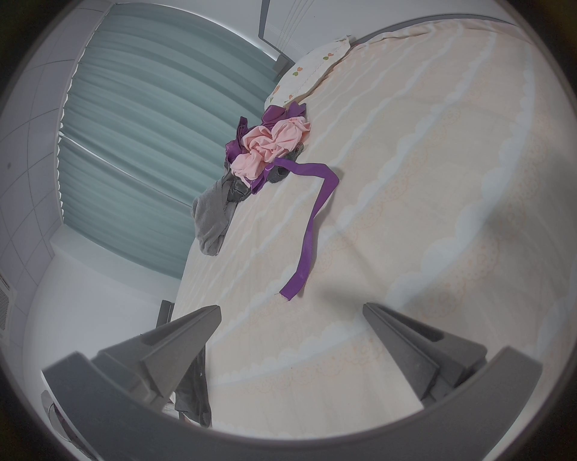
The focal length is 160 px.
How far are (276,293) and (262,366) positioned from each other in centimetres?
8.3

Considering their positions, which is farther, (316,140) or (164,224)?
(164,224)

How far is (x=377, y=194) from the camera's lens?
114 mm

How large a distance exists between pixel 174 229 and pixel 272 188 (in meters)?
2.047

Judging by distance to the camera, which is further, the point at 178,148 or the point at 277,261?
the point at 178,148

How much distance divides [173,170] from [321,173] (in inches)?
69.04

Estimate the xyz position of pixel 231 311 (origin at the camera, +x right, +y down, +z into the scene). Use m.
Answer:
(-0.091, 0.133, 0.229)

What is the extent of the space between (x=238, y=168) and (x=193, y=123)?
1.311 metres

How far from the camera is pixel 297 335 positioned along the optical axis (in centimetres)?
12.0

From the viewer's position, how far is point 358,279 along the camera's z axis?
102 mm

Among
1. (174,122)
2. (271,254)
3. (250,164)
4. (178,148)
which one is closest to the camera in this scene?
(271,254)

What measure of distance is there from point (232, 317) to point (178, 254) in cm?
238.7

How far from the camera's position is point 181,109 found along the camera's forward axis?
98.9cm

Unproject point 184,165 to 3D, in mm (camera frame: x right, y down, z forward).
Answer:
(-1044, -655, 1322)

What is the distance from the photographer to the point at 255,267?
0.737ft

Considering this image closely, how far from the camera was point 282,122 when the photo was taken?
276mm

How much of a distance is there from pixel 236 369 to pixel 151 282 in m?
2.930

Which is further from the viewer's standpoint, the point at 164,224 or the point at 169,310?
the point at 169,310

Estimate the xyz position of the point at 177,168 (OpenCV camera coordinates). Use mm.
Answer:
(-1118, -634, 1318)

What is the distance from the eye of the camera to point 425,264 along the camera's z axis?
0.235 feet

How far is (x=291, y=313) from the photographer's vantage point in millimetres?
137

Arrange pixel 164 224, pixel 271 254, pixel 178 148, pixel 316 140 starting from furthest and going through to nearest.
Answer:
pixel 164 224 > pixel 178 148 > pixel 316 140 > pixel 271 254

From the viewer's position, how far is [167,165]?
1.269 m
